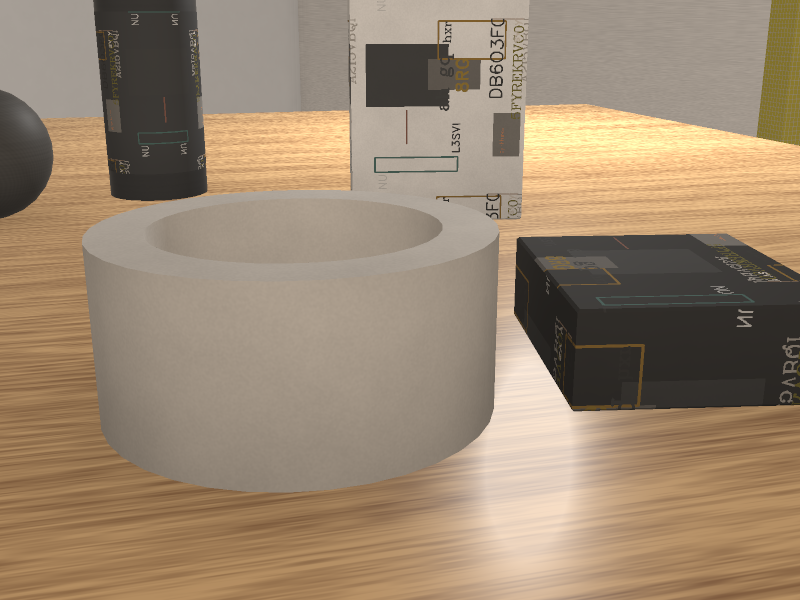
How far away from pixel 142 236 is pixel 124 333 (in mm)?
32

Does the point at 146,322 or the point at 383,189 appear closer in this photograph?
the point at 146,322

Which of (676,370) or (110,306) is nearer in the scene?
(110,306)

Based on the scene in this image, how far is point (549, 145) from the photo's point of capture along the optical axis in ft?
2.457

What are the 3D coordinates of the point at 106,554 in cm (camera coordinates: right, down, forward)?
(-5.7, 4.9, 18.0)

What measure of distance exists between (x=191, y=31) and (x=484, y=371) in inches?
14.20

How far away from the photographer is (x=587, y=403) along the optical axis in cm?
24.3

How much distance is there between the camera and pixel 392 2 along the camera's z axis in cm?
44.0

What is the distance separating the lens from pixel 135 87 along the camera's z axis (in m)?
0.507

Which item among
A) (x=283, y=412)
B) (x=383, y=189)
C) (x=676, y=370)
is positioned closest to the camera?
(x=283, y=412)

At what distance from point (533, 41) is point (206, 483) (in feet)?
10.362

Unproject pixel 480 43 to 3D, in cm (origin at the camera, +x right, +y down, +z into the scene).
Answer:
(3.9, -12.4, 44.9)

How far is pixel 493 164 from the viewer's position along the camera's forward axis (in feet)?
1.530

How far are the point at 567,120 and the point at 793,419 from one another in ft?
2.373

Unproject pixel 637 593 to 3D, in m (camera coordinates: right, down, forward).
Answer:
(0.043, 0.053, 0.168)

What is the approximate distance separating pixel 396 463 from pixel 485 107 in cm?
28.5

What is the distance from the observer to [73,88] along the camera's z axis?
10.714ft

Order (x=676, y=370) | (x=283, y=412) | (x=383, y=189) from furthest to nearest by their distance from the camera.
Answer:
1. (x=383, y=189)
2. (x=676, y=370)
3. (x=283, y=412)

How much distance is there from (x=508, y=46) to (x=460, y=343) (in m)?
0.274

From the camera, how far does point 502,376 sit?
0.881 ft

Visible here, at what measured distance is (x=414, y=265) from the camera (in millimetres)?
201

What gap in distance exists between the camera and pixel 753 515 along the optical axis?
19.4 cm
